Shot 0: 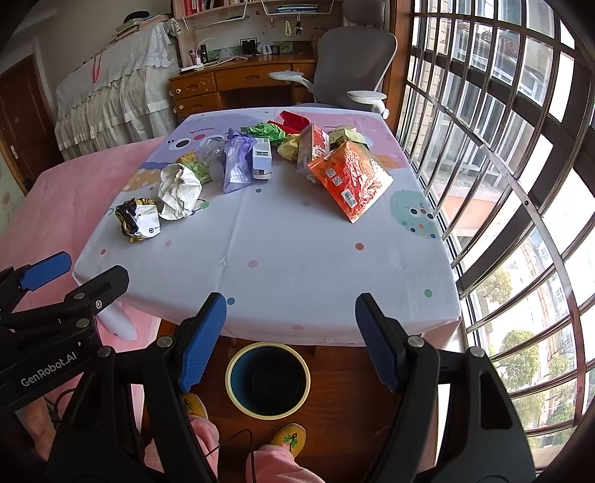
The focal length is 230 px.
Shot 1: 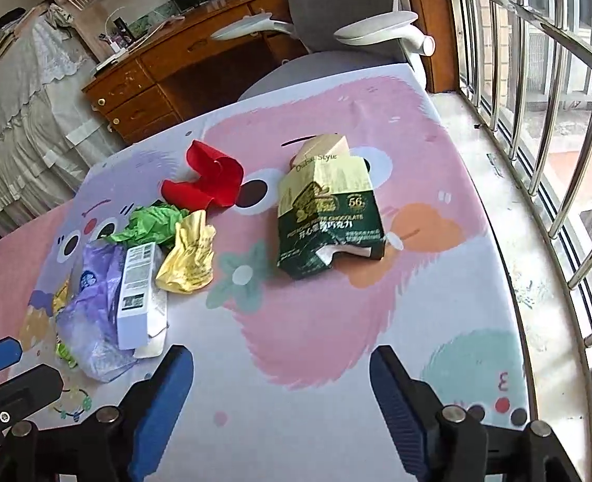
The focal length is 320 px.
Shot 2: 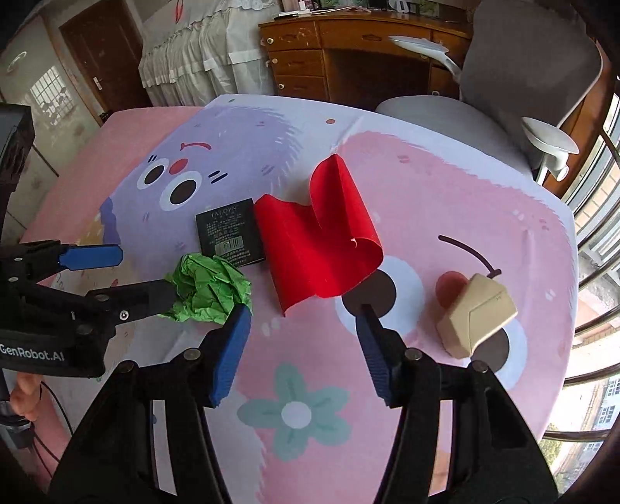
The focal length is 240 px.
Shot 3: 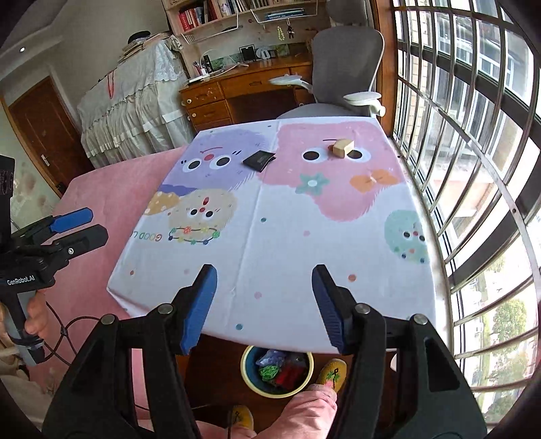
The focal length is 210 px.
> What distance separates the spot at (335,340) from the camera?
Somewhere near 70 millimeters.
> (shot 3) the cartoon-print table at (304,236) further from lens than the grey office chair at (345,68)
No
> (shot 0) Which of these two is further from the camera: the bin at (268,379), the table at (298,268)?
The bin is the more distant one.
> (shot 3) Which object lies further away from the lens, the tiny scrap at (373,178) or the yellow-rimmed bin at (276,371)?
Farther: the yellow-rimmed bin
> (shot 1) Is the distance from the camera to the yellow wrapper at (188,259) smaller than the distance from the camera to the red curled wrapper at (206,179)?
Yes
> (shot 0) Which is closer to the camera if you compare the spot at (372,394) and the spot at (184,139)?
That's the spot at (184,139).
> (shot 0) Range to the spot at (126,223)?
Around 318 millimeters.
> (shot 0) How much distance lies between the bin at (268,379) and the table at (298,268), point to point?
643 millimeters or so.
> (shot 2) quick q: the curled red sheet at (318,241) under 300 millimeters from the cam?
Yes
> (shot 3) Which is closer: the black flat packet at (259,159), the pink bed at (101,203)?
The black flat packet is the nearer one.
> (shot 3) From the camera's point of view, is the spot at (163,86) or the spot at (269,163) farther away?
The spot at (163,86), it's more distant.
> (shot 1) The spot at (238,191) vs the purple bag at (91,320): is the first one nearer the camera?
No
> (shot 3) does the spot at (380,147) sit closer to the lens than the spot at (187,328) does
No
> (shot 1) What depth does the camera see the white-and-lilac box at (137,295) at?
The camera is 279 millimeters from the white-and-lilac box at (137,295).
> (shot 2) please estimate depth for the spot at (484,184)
Depth: 204 millimeters.
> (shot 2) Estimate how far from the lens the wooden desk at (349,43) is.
759 millimeters, roughly.
